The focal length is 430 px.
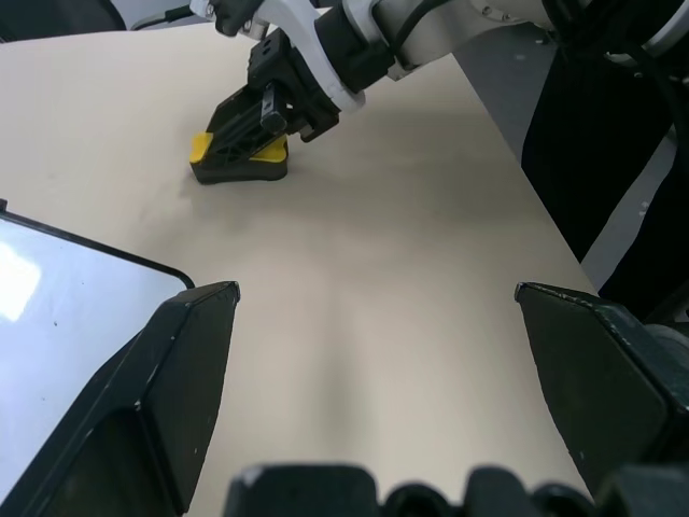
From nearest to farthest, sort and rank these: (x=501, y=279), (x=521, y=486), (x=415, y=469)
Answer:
(x=521, y=486) < (x=415, y=469) < (x=501, y=279)

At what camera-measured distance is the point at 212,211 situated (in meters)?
0.284

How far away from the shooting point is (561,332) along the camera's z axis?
3.28 inches

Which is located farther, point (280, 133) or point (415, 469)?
point (280, 133)

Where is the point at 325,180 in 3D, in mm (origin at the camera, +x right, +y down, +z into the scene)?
(-13, -57, 301)

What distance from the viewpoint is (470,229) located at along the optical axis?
0.875ft

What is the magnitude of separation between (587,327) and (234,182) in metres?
0.268

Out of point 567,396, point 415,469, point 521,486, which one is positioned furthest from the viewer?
point 415,469

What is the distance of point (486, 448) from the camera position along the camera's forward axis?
7.29 inches

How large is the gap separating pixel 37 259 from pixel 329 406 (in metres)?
0.149

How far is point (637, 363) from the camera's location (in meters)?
0.063

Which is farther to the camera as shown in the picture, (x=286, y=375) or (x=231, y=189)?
(x=231, y=189)

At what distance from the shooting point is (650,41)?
0.219m

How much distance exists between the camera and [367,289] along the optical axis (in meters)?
0.241

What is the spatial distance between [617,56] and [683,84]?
1.70 inches

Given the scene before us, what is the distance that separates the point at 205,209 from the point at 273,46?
0.368ft

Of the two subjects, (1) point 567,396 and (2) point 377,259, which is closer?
(1) point 567,396

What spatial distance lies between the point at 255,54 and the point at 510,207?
0.188 metres

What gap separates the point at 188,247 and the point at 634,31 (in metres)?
0.276

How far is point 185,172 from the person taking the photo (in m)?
0.311

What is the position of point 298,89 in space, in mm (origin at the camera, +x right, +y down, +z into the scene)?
(-27, -99, 245)

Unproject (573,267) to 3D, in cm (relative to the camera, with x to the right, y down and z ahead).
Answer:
(13.4, 0.4, 24.7)

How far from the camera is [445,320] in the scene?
227 mm
